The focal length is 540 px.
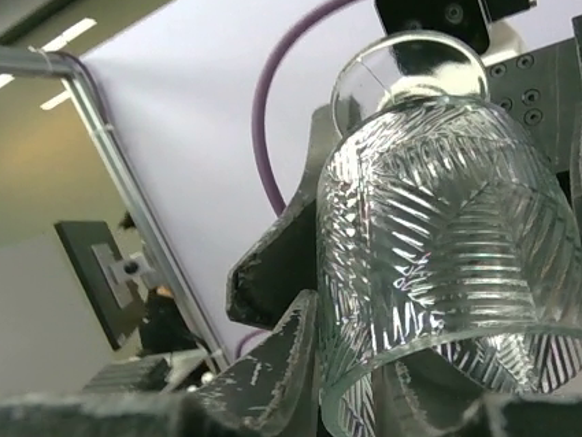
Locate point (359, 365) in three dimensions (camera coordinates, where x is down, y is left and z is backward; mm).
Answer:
(29, -13, -103)

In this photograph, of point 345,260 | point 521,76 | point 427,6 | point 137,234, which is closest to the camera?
point 345,260

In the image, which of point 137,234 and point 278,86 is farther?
point 137,234

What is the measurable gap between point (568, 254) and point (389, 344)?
44mm

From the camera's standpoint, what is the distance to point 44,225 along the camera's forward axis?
2900 mm

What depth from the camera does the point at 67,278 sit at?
9.030ft

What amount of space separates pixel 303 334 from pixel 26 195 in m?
3.101

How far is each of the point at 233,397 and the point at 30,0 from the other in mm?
2936

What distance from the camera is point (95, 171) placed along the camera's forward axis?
2.753 metres

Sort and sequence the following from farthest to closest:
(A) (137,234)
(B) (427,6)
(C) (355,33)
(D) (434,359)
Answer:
(A) (137,234)
(C) (355,33)
(B) (427,6)
(D) (434,359)

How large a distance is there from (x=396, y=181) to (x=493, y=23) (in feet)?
0.442

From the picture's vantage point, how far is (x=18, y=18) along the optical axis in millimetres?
2627

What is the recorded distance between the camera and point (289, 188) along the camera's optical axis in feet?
2.848

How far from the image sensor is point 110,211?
276.4 centimetres

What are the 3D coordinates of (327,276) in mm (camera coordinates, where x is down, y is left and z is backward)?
(13, -9, -123)

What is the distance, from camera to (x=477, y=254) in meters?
0.102

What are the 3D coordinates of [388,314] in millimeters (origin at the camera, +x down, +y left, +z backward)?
(19, -19, -104)

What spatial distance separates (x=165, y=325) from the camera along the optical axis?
39.62 inches

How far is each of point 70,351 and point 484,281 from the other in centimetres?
276.6

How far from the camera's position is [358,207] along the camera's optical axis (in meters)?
0.125

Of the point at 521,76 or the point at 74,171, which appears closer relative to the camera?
the point at 521,76

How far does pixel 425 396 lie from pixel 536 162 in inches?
2.86

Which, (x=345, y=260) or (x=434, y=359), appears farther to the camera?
(x=345, y=260)
